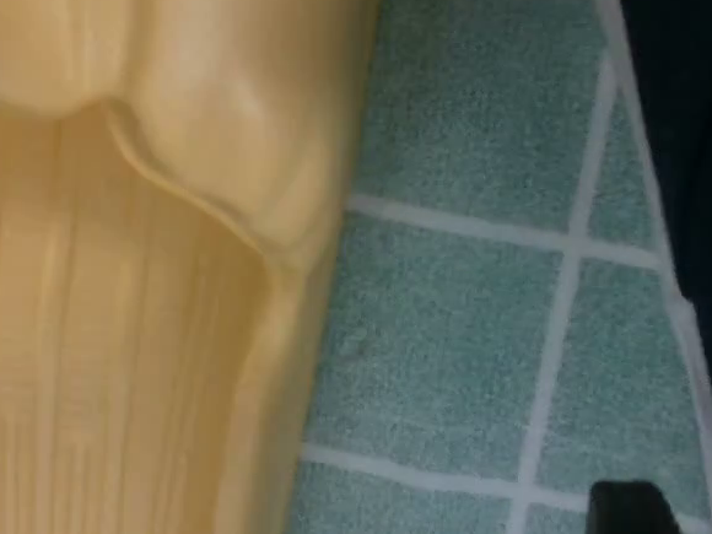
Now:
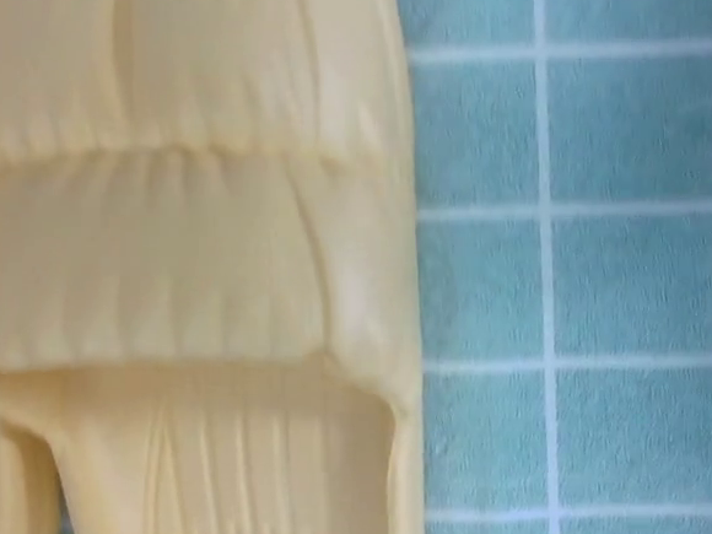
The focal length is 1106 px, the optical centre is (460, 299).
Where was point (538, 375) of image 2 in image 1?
[550, 260]
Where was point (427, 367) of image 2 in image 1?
[356, 205]
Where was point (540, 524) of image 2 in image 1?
[496, 506]
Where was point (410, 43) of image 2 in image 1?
out of view
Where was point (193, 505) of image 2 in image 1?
out of view
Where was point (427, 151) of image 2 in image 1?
out of view
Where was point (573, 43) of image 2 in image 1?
out of view
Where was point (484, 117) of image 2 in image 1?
out of view
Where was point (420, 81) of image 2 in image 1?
out of view
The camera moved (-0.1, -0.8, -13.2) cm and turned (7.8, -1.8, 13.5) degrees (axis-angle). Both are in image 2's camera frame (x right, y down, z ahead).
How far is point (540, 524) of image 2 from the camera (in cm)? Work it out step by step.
In image 1: (496, 506)
Lens distortion: small
Corrected for the turn = (496, 506) rotated by (-7.8, 1.8, -13.5) degrees = (600, 647)
Parallax in y = 647 − 524 = 123 px
Pixels from centre = 647 − 299 = 348 px
Depth = (focal length × move down − pixels from centre × move ahead) / parallax = (1106 × (-0.8) − 348 × (-13.2)) / 123 = (-884.8 − (-4593.6)) / 123 = 3708.8 / 123 = 30.2 cm
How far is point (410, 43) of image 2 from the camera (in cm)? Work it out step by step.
In image 1: out of view, so can't triangulate
Depth by eye ≈ 28.4 cm
